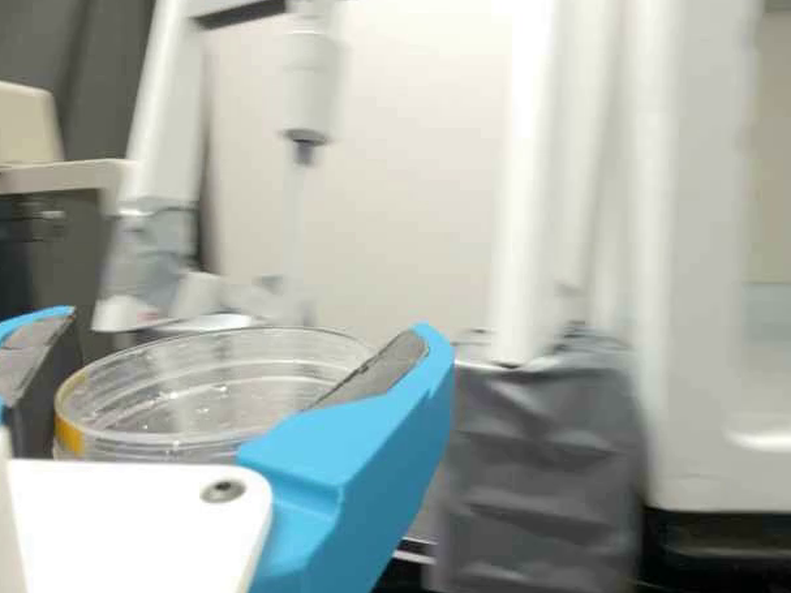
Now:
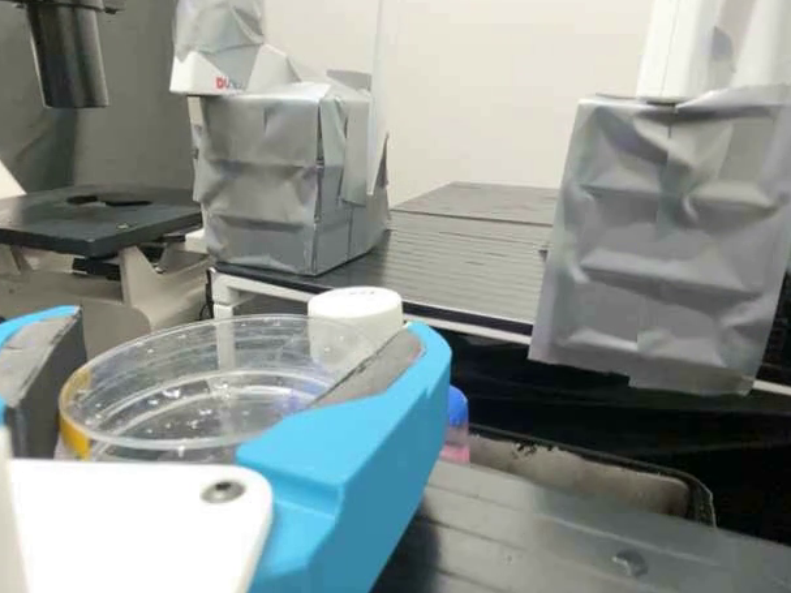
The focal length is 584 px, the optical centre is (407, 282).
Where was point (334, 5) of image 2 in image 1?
[276, 191]
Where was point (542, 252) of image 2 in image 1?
hidden
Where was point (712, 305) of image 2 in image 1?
[579, 536]
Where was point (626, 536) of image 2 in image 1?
out of view
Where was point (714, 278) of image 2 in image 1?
[577, 512]
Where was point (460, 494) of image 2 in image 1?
out of view
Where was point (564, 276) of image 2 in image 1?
[454, 512]
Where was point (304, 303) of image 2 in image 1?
hidden
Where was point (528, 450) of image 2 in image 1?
out of view
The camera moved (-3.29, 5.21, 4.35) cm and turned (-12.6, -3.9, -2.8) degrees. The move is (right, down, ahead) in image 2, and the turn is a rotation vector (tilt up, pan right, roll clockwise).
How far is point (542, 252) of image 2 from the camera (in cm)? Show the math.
In image 1: hidden, so can't triangulate
Depth by eye ≈ 47.5 cm
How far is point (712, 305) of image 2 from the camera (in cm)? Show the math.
In image 1: (579, 536)
Lens distortion: small
Corrected for the turn = (579, 536) rotated by (12.6, 3.9, 2.8) degrees = (601, 407)
Disparity in x = 601 − 712 = -111 px
Pixels from centre = 601 − 407 = 194 px
Depth = (focal length × move right − pixels from centre × move ahead) / disparity = (584 × (-3.29) − 194 × 4.35) / (-111) = (-1921.36 − 843.9) / (-111) = -2765.26 / (-111) = 24.9 cm
